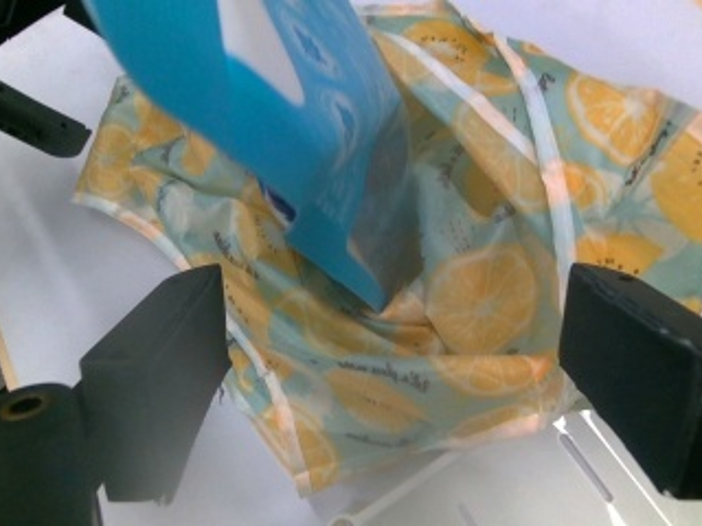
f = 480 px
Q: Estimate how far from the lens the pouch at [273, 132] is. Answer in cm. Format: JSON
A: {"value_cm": 9.7}
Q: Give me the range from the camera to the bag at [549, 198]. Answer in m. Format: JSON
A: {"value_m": 0.173}
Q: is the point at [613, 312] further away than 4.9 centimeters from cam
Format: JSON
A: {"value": true}
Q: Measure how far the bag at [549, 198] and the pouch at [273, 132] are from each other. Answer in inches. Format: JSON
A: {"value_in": 4.6}
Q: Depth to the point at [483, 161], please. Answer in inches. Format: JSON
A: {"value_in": 7.1}
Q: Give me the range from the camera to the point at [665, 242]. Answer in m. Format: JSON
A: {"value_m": 0.158}
